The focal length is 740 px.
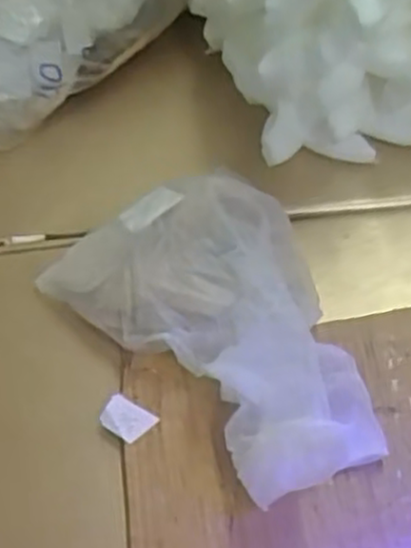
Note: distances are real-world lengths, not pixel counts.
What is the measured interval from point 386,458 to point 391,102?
26.0 centimetres

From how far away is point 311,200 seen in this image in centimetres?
54.1

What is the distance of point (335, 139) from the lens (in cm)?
53.2

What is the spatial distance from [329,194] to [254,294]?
0.499ft

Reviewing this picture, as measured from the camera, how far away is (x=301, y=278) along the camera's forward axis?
1.566 ft

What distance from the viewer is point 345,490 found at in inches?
15.75

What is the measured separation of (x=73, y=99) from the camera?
1.942ft

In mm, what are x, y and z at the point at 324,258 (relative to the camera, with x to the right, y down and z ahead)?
(83, -10, 504)

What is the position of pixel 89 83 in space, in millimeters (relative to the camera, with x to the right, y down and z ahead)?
(-86, -144, 588)

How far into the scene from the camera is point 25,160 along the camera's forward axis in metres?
0.574

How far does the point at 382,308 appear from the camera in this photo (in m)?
0.469

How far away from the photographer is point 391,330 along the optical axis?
1.497 feet

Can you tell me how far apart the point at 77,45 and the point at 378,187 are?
0.793 feet

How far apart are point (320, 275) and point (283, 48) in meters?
0.150

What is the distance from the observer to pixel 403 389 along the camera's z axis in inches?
17.09

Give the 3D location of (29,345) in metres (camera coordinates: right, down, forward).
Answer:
(-0.106, 0.045, 0.467)

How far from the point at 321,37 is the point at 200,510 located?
0.305 m
